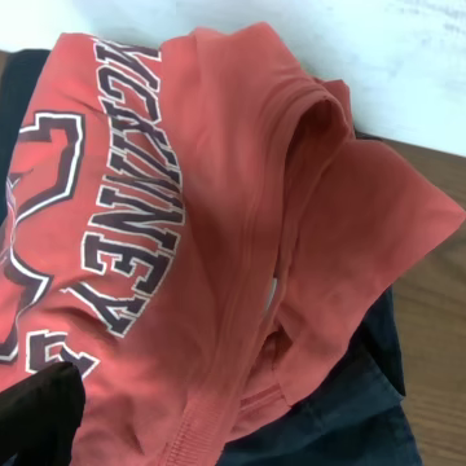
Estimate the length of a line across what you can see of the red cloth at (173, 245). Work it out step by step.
Real span ~ 20.4 cm
Opposite edges: (10, 172), (356, 327)
Span in the image = sqrt((356 - 10)**2 + (327 - 172)**2) = 379 px
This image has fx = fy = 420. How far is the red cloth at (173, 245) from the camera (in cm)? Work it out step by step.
Distance from the camera = focal length * real span / span in the image = 420 * 20.4 / 379 = 22.6 cm
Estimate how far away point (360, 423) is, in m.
0.21
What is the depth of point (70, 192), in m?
0.21
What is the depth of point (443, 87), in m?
0.34
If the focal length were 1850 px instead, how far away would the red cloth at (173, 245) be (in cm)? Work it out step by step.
Distance from the camera = focal length * real span / span in the image = 1850 * 20.4 / 379 = 99.6 cm
